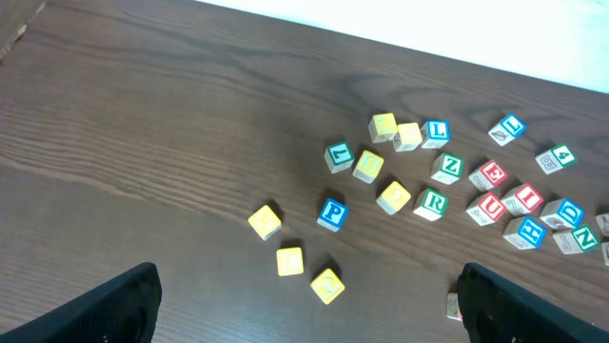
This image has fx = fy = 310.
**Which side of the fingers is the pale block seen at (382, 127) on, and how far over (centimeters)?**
It comes to 10.6 cm to the right.

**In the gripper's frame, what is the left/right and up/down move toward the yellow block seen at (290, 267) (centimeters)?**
You'd move 1.9 cm to the left and 19.2 cm down.

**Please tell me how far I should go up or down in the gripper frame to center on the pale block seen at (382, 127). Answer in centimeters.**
The gripper's vertical error to the pale block seen at (382, 127), expressed in its own frame, is 6.4 cm down.

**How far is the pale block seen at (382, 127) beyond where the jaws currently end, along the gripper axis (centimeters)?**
Around 34.9 cm forward.

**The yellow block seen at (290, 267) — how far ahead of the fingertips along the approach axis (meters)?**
Approximately 0.210 m.

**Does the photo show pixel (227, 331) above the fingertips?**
No.

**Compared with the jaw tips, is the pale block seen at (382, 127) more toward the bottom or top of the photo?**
The pale block seen at (382, 127) is nearer the top of the photo than the jaw tips.

